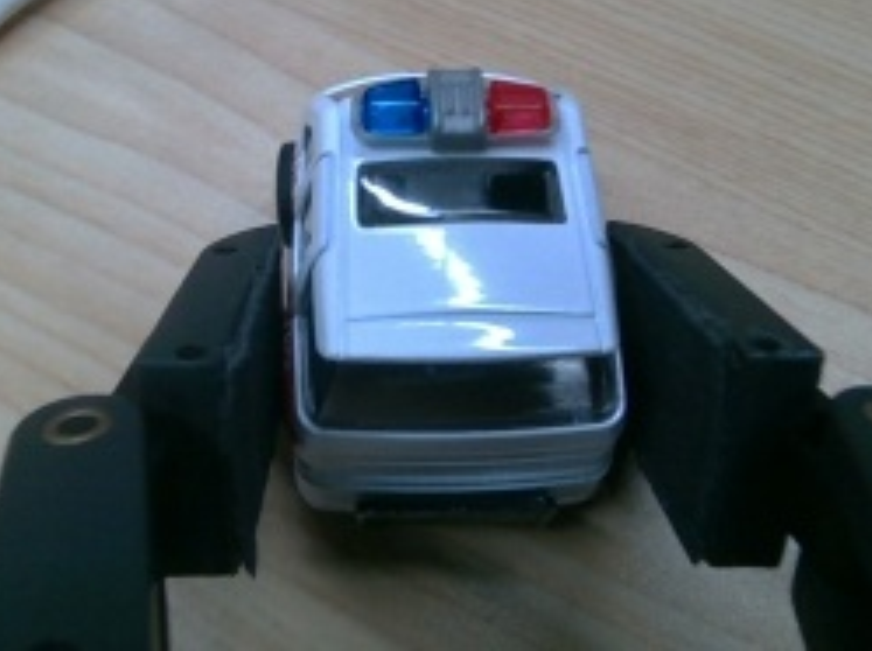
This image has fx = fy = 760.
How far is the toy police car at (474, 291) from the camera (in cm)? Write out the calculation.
True size ≈ 3.5 cm
Opposite edges: (283, 302), (612, 284)
Size in the image = √((612 − 283)² + (302 − 284)²) = 329 px
Depth = focal length × true size ÷ size in the image = 760 × 3.5 ÷ 329 = 8.1 cm
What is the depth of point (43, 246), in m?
0.120
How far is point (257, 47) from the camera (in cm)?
14.3
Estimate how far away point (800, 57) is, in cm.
14.2
